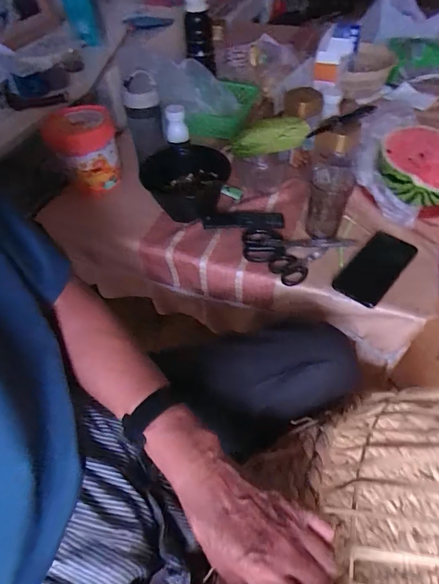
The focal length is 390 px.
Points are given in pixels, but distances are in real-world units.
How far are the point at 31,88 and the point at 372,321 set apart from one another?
0.847 metres

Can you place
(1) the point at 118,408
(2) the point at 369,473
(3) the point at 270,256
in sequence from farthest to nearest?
(2) the point at 369,473, (3) the point at 270,256, (1) the point at 118,408

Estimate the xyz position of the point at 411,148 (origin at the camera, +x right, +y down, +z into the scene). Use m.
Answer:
(0.331, -0.247, 0.677)

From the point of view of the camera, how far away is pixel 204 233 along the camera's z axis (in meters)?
0.706

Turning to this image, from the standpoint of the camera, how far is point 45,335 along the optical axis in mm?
369

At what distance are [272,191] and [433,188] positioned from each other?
0.279 m

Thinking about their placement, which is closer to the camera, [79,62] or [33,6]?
[79,62]

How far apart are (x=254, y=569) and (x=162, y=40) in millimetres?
1162

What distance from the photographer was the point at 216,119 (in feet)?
2.768

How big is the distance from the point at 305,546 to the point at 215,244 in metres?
0.472

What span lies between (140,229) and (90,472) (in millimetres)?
457

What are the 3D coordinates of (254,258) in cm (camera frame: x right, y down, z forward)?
(6.1, -5.7, 67.7)

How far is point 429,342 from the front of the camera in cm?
109.2

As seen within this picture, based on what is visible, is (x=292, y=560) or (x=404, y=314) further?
(x=404, y=314)

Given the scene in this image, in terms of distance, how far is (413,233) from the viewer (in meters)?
0.683

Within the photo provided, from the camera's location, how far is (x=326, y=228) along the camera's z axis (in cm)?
70.4

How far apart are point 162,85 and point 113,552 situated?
86.5 centimetres

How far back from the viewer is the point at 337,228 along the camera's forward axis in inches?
27.38

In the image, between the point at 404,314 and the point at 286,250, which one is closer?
the point at 404,314

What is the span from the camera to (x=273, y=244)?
0.685m

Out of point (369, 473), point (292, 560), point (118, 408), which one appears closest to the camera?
point (292, 560)

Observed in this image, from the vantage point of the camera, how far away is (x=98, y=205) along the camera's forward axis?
0.792 metres

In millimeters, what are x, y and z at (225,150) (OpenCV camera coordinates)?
(12, -267, 742)
